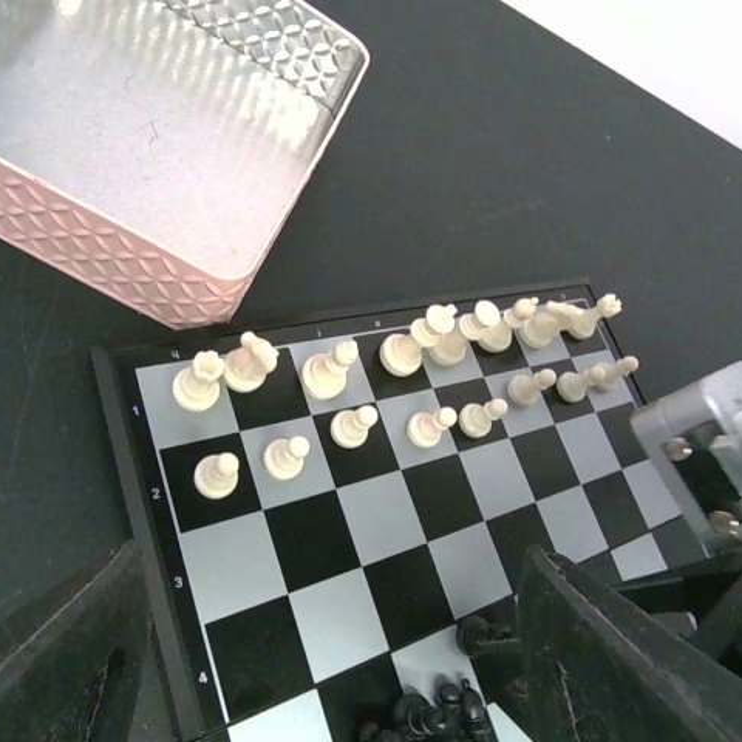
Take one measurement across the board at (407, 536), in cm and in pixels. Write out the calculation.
Physical span ~ 16.5 cm
Edge pixels: (378, 307), (429, 697)
Apparent span = sqrt((429 - 378)**2 + (697 - 307)**2) = 393 px
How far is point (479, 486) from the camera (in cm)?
26.9
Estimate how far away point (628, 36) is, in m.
0.512
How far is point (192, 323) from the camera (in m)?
0.253
